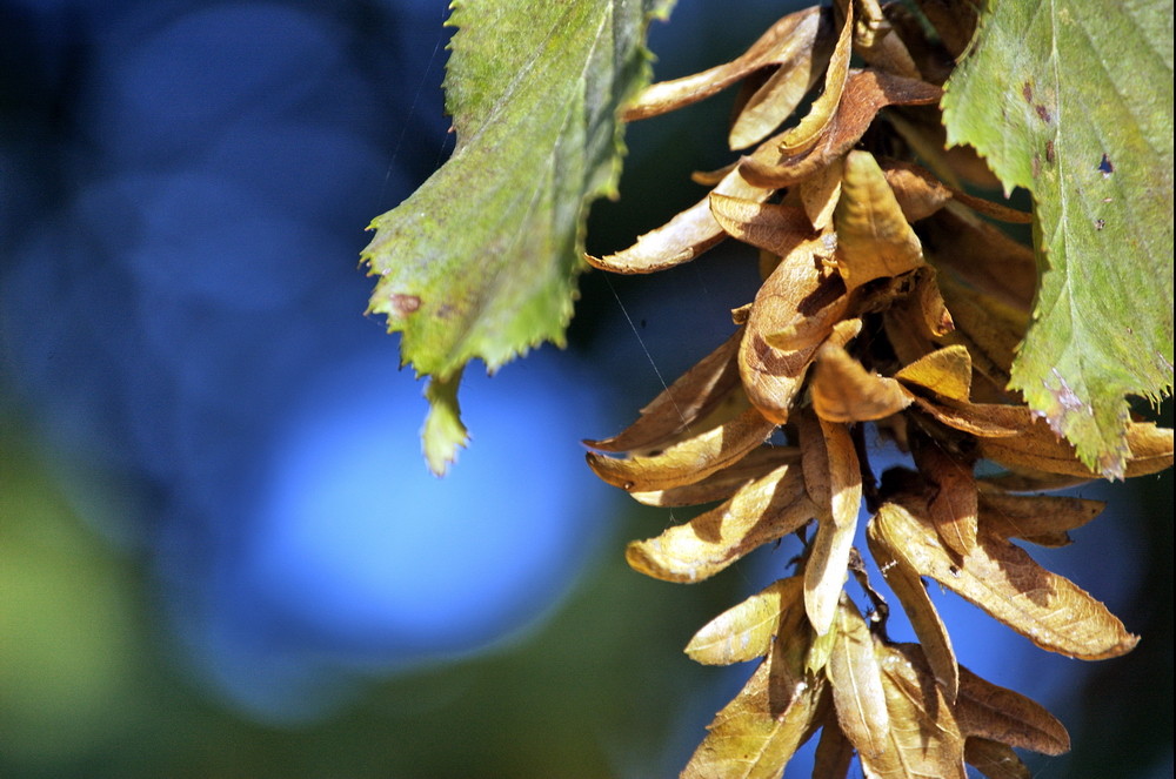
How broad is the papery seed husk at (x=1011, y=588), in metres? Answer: around 0.008 m
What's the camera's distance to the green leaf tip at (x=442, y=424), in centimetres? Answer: around 13.7 cm
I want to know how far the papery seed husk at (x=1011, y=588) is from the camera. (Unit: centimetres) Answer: around 15.4 cm
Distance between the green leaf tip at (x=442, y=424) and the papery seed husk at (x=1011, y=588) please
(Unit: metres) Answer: around 0.070 m
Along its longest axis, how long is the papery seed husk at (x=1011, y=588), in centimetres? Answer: around 3.3 cm
